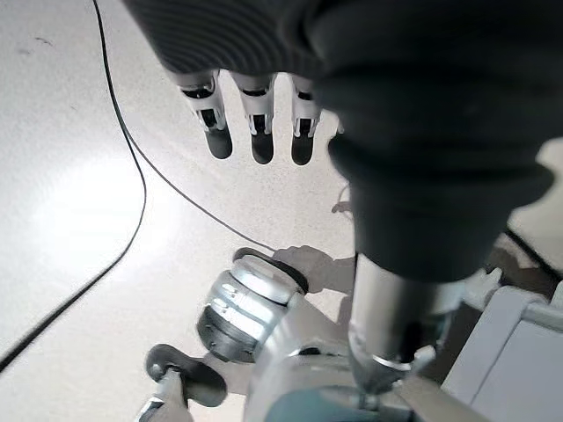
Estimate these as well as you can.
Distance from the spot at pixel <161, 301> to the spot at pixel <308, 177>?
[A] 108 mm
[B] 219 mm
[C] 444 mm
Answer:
C
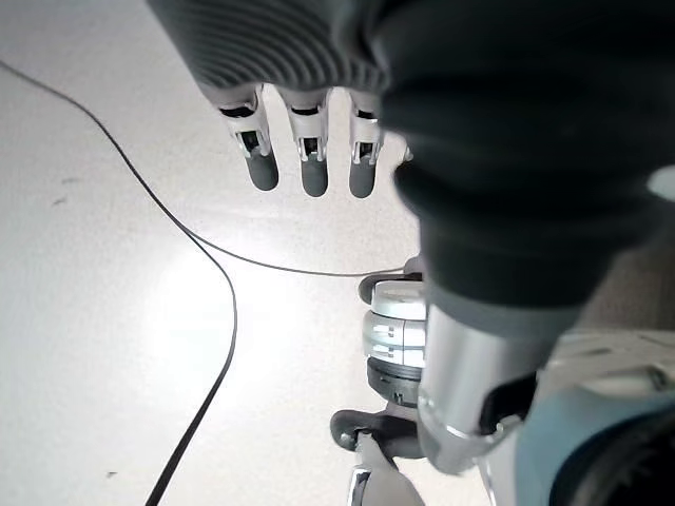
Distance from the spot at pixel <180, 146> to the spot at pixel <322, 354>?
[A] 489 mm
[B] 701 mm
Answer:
A
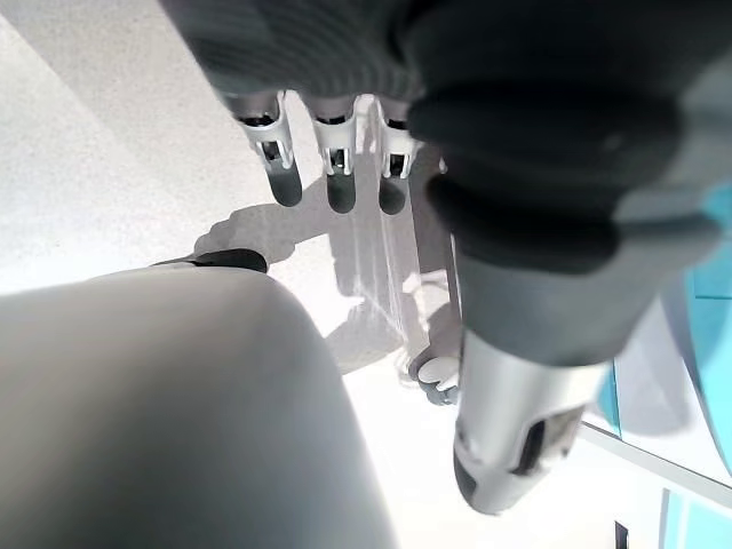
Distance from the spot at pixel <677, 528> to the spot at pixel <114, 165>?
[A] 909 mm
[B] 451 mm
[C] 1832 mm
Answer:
A
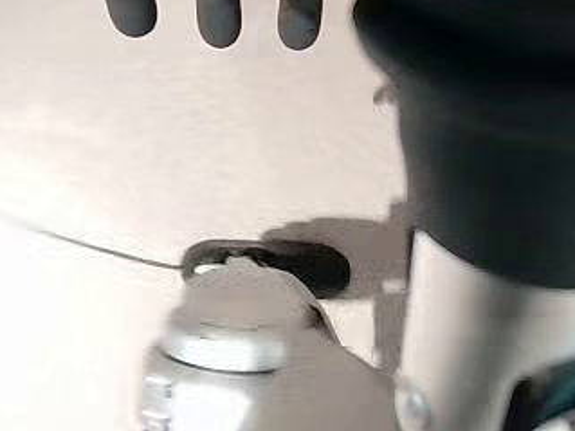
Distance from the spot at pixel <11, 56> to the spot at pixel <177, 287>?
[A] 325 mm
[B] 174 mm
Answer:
A
